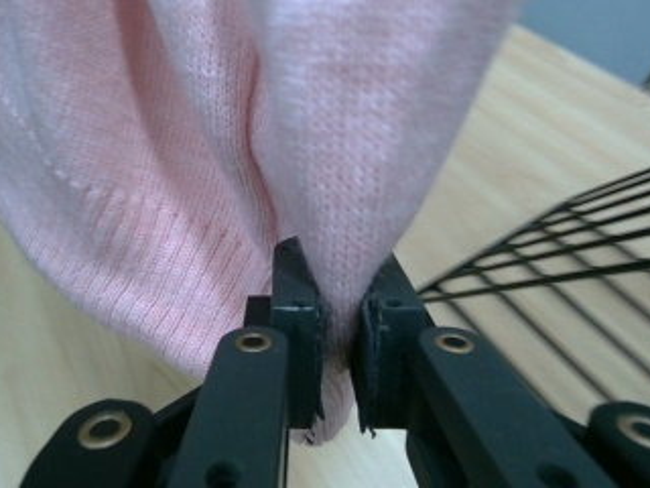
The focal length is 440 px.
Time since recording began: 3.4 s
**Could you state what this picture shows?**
The picture shows a black gripper holding pink knitted fabric over a light wooden-looking surface, beside a black wire structure.

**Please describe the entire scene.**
A black two-jawed gripper is pinching a piece of pale pink knitted fabric, which hangs in folds above a light wood-patterned surface. To the right, part of a black wire rack or basket is visible. A blue-grey area appears in the upper right corner.

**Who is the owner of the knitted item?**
The photo cannot show that.

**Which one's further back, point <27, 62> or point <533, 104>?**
point <533, 104>

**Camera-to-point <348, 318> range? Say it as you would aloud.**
nine centimetres

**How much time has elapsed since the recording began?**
3.4 s

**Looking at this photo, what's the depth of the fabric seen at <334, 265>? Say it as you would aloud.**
eight centimetres

